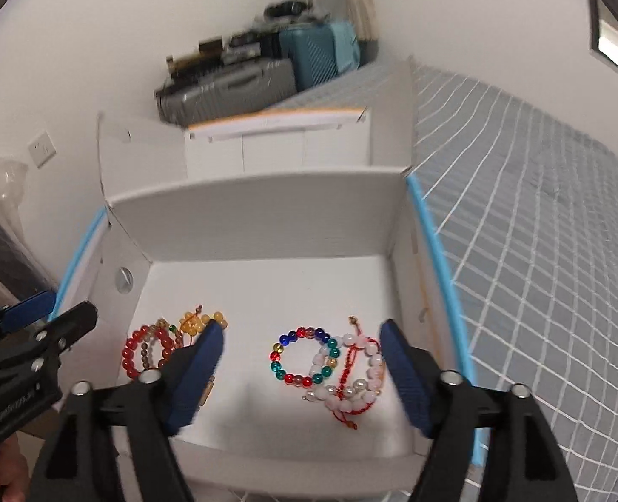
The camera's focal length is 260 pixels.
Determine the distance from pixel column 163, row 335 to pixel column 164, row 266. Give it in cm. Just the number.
11.2

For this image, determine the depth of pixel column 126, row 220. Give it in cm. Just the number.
26.2

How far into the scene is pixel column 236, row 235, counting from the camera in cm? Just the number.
28.6

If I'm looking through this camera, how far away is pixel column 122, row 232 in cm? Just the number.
27.0

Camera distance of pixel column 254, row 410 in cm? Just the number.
20.5

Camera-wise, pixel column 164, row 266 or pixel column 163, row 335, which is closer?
pixel column 163, row 335

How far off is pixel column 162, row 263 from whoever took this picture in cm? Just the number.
32.9

